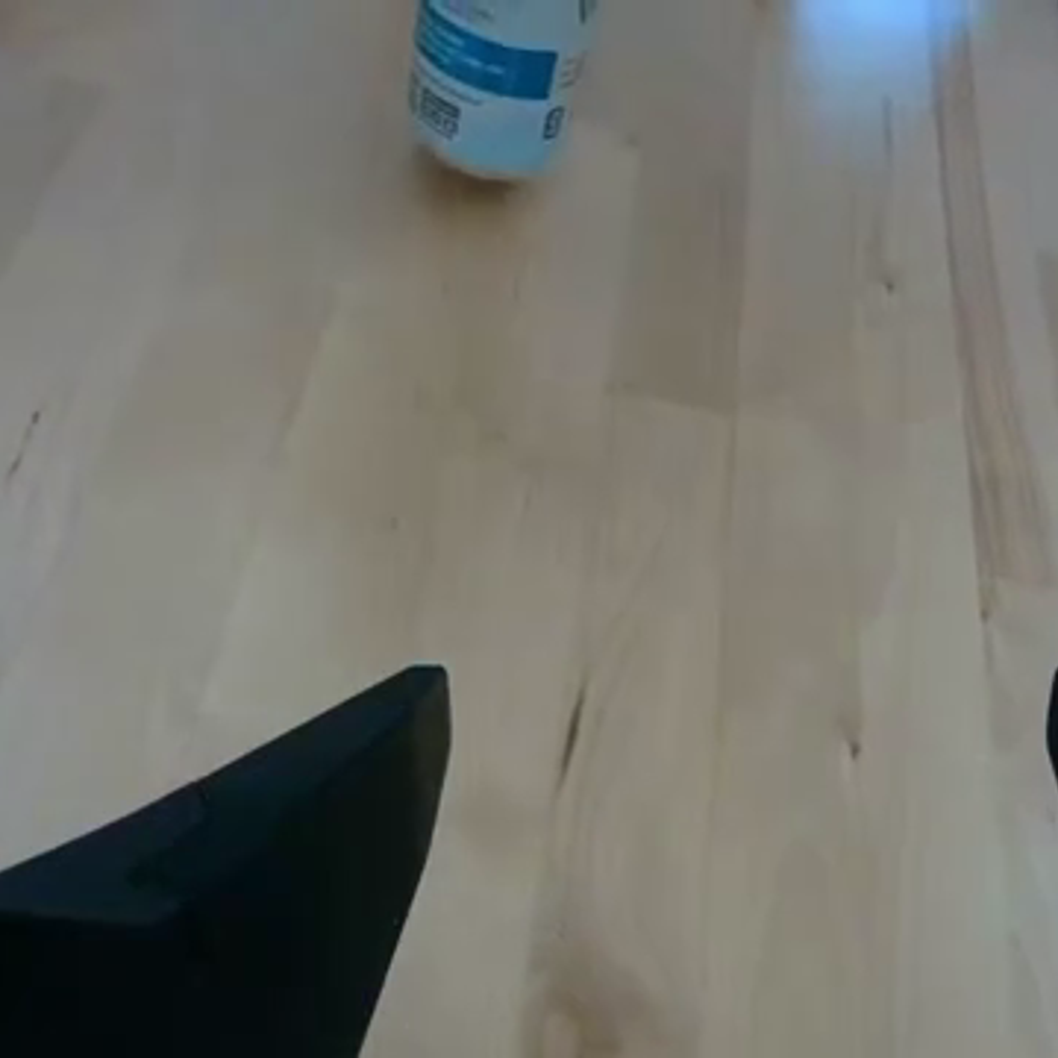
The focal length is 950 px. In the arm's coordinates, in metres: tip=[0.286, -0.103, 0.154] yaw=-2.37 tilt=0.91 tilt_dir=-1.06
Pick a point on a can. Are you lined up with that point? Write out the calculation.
Can: pixel (498, 45)
Where the gripper would land, going straight down: (498, 912)
Error right in the image: about -0.032 m
Error up in the image: about 0.242 m
Image right, in the arm's axes = (cos(yaw), sin(yaw)) = (cos(-2.37), sin(-2.37)) = (-0.717, -0.697)
Image up, in the arm's axes = (-sin(yaw), cos(yaw)) = (0.697, -0.717)
Move = error right * image right + error up * image up = -0.032 * (-0.717, -0.697) + 0.242 * (0.697, -0.717) = (0.192, -0.151) m
Goal = tip + move = (0.286, -0.103) + (0.192, -0.151) = (0.478, -0.254) m
Distance to move = sqrt(0.192^2 + (-0.151)^2) = 0.244 m
Lined up (within 0.02 m)? 0.244 >= 0.02, so no
